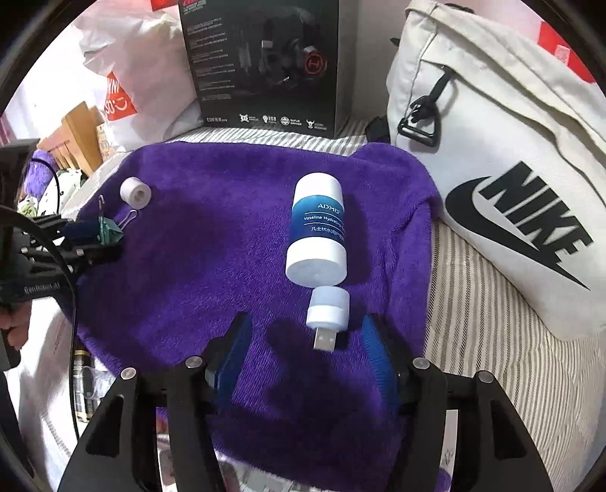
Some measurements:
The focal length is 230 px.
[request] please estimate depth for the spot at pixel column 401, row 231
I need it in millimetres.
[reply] About 156 mm.
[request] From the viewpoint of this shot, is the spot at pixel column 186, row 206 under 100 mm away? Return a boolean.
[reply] false
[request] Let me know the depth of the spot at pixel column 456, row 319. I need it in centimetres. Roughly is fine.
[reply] Depth: 14 cm.
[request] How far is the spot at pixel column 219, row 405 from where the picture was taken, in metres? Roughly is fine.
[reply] It's about 0.06 m away.
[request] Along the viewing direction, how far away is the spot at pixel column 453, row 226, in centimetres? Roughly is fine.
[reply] 17 cm, roughly.
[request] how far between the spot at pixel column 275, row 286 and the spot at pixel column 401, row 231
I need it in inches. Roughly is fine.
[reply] It's about 4 in.
